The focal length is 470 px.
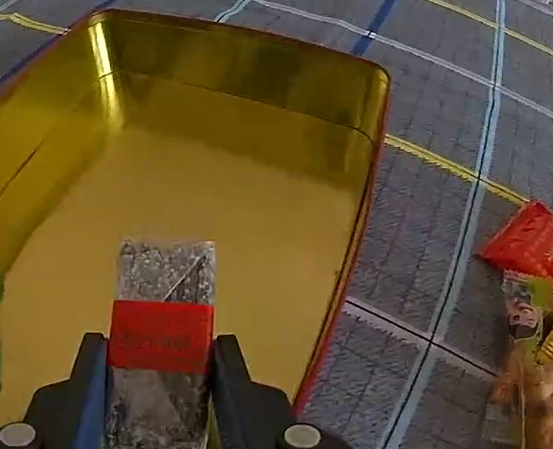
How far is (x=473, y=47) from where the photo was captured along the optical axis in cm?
34.2

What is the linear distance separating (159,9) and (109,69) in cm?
10.3

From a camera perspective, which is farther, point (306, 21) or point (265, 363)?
point (306, 21)

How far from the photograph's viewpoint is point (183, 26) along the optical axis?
237 millimetres

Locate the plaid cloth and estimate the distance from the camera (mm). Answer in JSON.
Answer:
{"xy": [469, 48], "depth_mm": 339}

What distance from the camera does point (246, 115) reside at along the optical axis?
0.260 meters

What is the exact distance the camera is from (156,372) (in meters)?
0.107

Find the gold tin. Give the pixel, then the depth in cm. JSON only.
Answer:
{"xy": [242, 63], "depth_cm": 24.5}

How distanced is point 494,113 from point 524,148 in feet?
0.109

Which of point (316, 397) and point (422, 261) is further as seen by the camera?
point (422, 261)

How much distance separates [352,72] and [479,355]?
0.147 meters

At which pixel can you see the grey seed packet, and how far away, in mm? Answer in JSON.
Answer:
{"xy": [163, 350], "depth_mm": 109}

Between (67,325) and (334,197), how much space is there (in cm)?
14.0

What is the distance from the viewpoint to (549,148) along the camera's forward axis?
278 millimetres

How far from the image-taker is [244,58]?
243 mm

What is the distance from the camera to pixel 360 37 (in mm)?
328

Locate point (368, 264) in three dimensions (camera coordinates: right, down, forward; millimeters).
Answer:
(43, 18, 213)

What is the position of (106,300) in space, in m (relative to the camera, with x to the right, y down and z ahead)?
(-0.072, 0.033, 0.189)

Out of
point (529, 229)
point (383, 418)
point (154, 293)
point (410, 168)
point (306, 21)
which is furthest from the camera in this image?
point (306, 21)

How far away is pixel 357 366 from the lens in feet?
0.601
